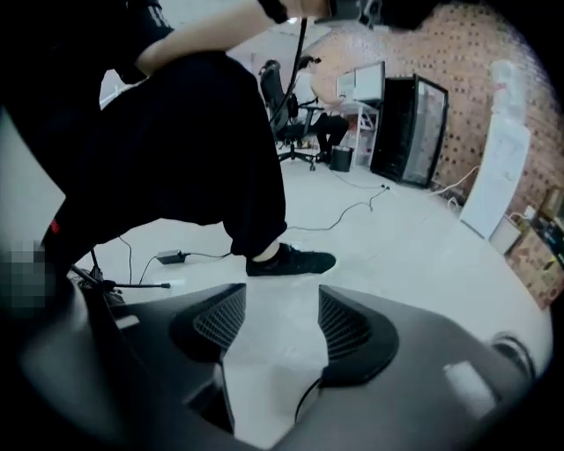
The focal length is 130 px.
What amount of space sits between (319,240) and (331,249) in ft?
0.219

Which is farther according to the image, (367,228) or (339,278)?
(367,228)

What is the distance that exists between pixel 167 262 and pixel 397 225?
1082mm

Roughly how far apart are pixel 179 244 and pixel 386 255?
2.942 ft

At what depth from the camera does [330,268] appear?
38.8cm

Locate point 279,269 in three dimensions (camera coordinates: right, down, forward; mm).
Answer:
(-7, 144, 383)

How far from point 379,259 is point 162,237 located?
1.024 metres

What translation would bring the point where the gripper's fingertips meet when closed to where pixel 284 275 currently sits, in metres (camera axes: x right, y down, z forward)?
(0.014, 0.117, 0.291)

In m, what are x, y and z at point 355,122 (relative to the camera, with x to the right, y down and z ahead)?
(0.867, -1.158, 1.239)

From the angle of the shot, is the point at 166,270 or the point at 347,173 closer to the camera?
the point at 166,270

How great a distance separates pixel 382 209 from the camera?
69.2 cm

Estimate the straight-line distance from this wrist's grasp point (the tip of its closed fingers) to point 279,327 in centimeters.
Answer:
27.8

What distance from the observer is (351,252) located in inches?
18.18

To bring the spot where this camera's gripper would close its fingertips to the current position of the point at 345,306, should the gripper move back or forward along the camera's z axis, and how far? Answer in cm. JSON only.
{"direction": "back", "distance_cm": 4.6}

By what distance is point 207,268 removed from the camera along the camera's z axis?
1.428ft

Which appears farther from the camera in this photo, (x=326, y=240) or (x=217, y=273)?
(x=326, y=240)

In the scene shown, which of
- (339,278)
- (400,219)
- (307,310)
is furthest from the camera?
(400,219)

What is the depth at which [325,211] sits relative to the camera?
2.264 ft

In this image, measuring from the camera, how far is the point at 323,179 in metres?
1.100

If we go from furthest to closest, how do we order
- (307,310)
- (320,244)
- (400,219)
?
(400,219), (320,244), (307,310)

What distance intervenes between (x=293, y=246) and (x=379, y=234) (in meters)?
0.400

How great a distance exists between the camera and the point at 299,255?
398 millimetres

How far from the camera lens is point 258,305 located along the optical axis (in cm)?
33.2

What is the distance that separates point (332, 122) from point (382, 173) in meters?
0.758

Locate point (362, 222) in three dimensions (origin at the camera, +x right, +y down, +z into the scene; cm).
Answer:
(40.1, 0.8, 60.3)

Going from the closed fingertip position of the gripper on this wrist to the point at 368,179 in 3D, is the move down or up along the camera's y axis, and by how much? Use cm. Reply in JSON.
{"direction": "up", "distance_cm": 45.4}

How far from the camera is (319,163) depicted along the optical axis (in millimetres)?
1565
